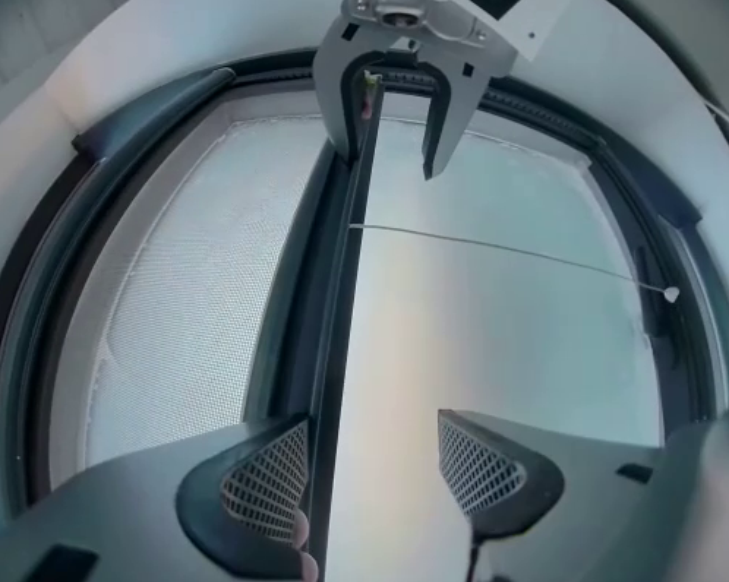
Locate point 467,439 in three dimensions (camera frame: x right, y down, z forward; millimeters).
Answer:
(39, 56, 68)

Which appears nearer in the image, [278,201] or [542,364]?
[542,364]

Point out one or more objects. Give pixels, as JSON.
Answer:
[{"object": "bar", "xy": [335, 320]}]

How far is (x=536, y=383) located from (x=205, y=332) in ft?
1.031

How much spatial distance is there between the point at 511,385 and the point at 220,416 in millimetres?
253

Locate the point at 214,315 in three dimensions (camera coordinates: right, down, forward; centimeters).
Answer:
(-14.6, 2.1, 19.1)

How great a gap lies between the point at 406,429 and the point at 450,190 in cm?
28.1

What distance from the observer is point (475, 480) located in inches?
2.30

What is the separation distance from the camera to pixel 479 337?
0.594ft

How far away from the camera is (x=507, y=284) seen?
206 millimetres

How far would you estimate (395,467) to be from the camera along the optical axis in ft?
0.442

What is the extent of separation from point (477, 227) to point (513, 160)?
22.5 cm

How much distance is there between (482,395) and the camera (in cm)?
15.8

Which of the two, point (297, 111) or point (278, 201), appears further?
point (297, 111)

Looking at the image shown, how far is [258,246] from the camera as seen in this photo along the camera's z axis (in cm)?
22.7

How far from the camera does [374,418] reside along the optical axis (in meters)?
0.152

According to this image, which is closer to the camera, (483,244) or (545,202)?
(483,244)

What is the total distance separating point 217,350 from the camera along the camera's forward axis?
0.176m
